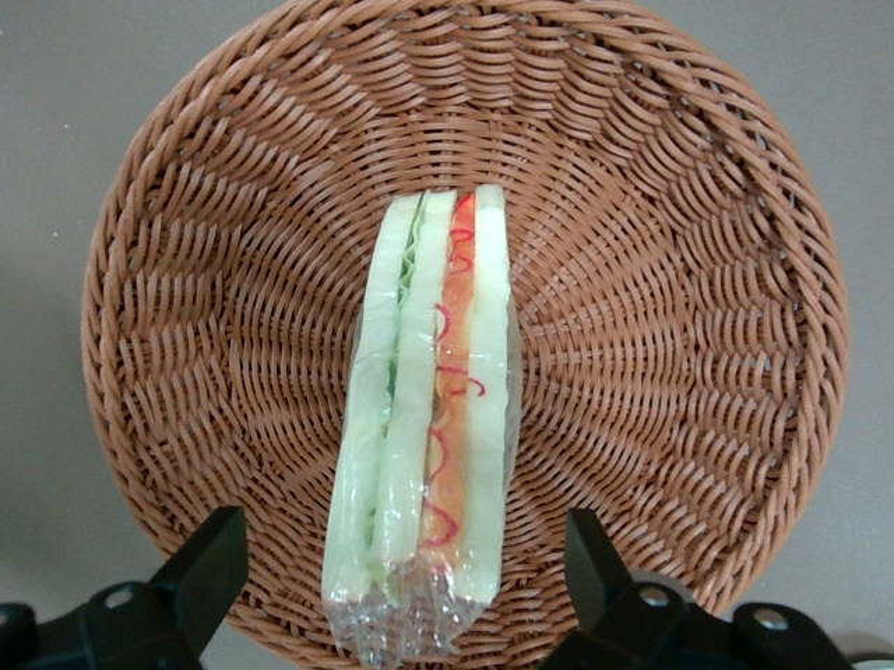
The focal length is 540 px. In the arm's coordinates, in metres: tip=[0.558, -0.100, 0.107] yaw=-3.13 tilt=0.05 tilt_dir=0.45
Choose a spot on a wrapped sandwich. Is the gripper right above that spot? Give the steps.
Wrapped sandwich: pixel (426, 433)
Going straight down, the gripper lands at: (410, 515)
Offset right in the image: about 0.005 m
Offset up in the image: about 0.027 m
Image right, in the arm's axes = (cos(yaw), sin(yaw)) = (cos(-3.13), sin(-3.13)) = (-1.000, -0.012)
Image up, in the arm's axes = (-sin(yaw), cos(yaw)) = (0.012, -1.000)
Move = offset right * image right + offset up * image up = 0.005 * (-1.000, -0.012) + 0.027 * (0.012, -1.000) = (-0.005, -0.027) m
Goal = tip + move = (0.558, -0.100) + (-0.005, -0.027) = (0.553, -0.127) m
Distance to move = sqrt((-0.005)^2 + (-0.027)^2) = 0.027 m
Lined up (within 0.02 m)? 0.027 >= 0.02, so no
